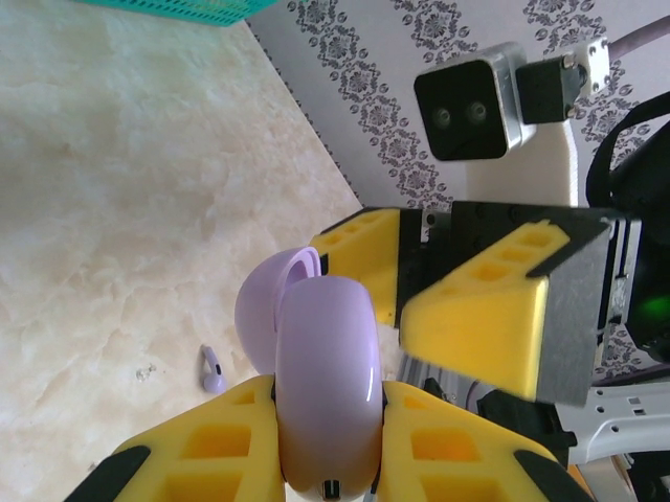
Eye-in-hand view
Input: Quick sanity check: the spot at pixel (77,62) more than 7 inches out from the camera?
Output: yes
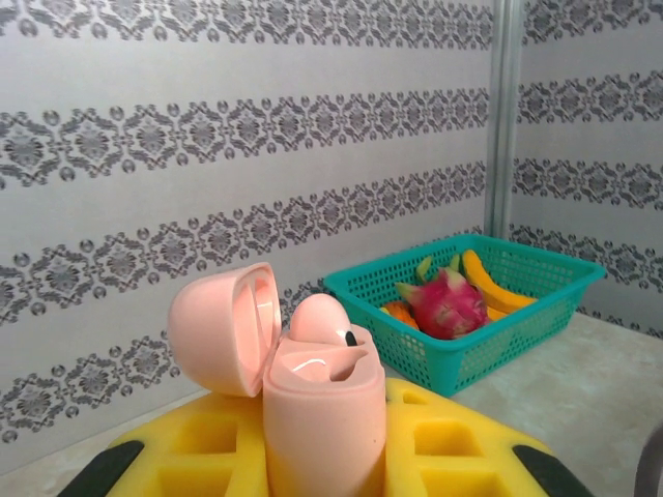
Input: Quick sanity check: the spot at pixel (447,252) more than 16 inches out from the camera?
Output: yes
